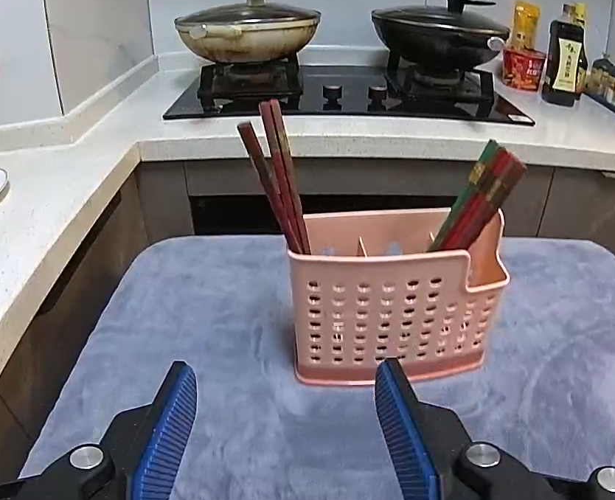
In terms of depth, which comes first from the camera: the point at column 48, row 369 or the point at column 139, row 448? the point at column 139, row 448
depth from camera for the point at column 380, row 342 ~37.8 cm
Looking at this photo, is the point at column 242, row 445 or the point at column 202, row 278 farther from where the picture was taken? the point at column 202, row 278
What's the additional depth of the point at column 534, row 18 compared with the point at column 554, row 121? ~20.9 cm
